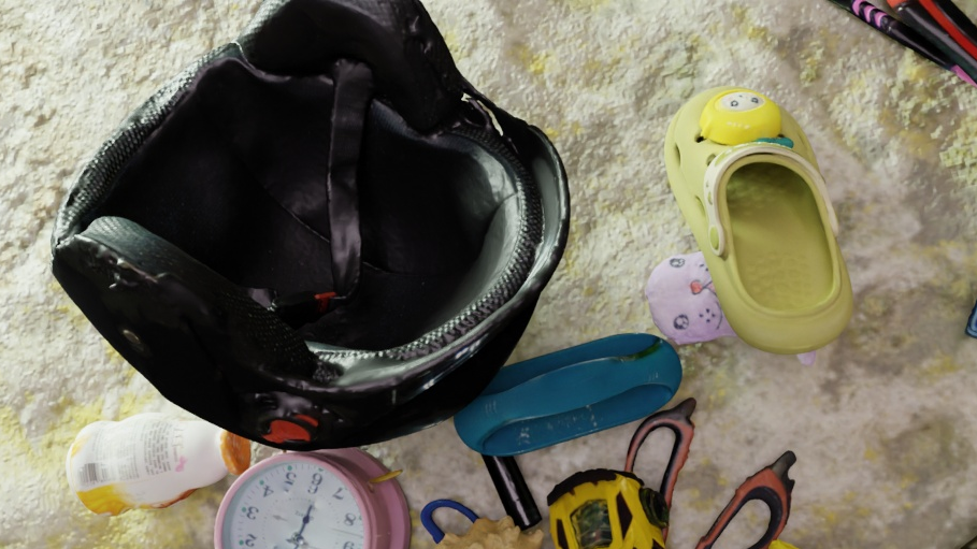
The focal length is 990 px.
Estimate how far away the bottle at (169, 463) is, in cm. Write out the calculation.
Opposite edges: (66, 473), (251, 446)
Actual size parallel to the image plane ≈ 12.1 cm
Apparent size = √((251 - 66)² + (473 - 446)²) = 187 px
Distance from the camera = focal length · actual size / apparent size = 990 · 12.1 / 187 = 64.1 cm
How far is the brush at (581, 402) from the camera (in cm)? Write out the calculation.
Opposite edges: (455, 428), (679, 362)
Actual size parallel to the image plane ≈ 14.1 cm
Apparent size = √((679 - 455)² + (428 - 362)²) = 234 px
Distance from the camera = focal length · actual size / apparent size = 990 · 14.1 / 234 = 59.7 cm
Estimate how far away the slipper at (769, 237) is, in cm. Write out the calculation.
Opposite edges: (711, 87), (816, 350)
Actual size parallel to the image plane ≈ 16.5 cm
Apparent size = √((816 - 711)² + (350 - 87)²) = 283 px
Distance from the camera = focal length · actual size / apparent size = 990 · 16.5 / 283 = 57.7 cm
